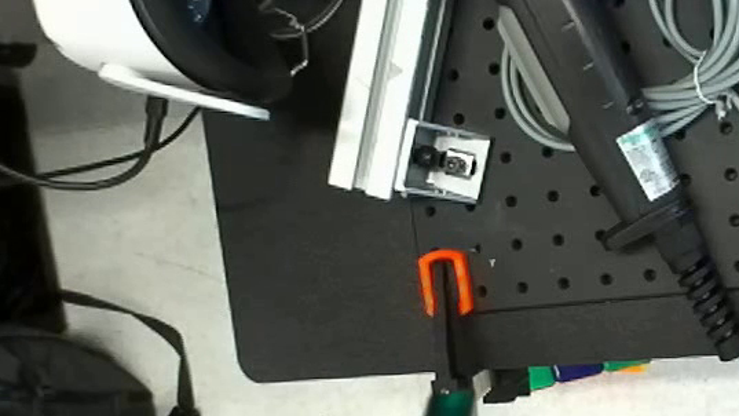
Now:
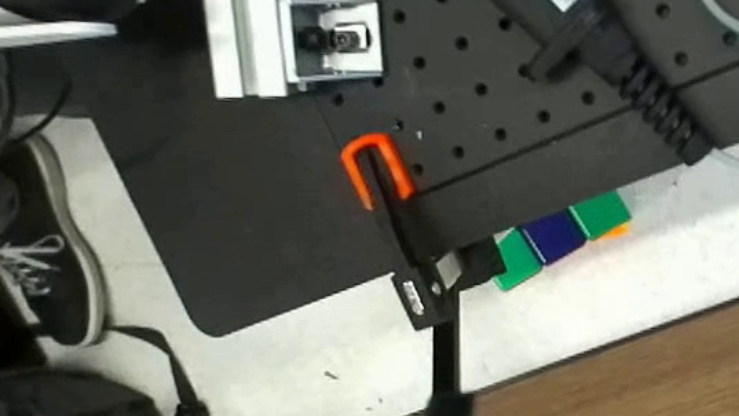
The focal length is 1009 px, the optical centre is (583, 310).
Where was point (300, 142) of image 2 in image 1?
[386, 238]
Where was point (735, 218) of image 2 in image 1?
out of view
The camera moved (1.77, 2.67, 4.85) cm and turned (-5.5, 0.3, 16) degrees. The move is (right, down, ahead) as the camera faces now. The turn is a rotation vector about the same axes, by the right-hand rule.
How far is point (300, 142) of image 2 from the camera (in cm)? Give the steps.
Same point in image 1: (386, 238)
Lens distortion: small
With the camera's turn undone = (386, 238) rotated by (5.5, -0.3, -16) degrees = (353, 200)
Disparity in y = 200 - 142 = 58 px
Pixels from centre = 200 - 310 = -110 px
Depth = (focal length · move down - pixels from centre · move ahead) / disparity = (1009 · 2.67 - (-110) · 4.85) / 58 = (2694.03 - (-533.5)) / 58 = 3227.53 / 58 = 55.6 cm
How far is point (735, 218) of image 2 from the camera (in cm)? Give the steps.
Same point in image 1: out of view, so can't triangulate
Estimated depth ≈ 118.1 cm
